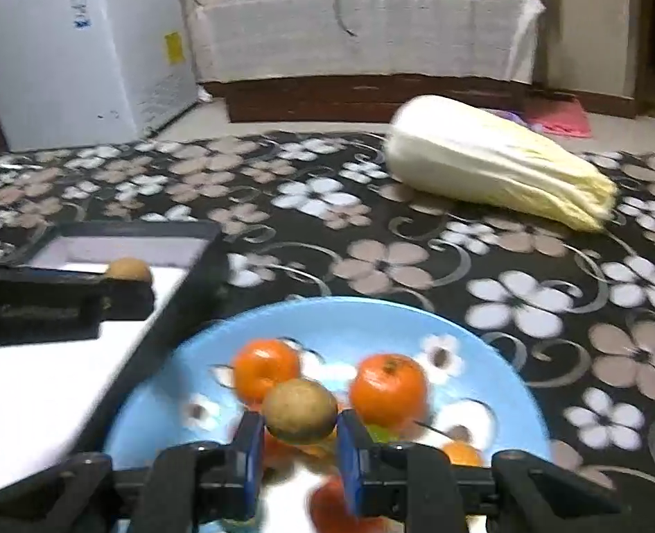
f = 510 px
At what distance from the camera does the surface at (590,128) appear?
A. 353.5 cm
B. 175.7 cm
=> B.
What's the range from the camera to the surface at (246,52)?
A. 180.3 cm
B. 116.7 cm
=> A.
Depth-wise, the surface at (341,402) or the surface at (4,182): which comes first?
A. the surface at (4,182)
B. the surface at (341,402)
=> B.
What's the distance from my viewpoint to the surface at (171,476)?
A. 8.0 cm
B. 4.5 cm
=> A.
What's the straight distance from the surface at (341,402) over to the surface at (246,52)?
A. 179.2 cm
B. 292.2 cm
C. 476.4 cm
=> A.
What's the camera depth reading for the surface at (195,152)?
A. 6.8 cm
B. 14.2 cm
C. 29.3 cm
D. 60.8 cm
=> D.
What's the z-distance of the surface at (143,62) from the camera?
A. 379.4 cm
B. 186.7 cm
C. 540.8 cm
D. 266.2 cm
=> B.
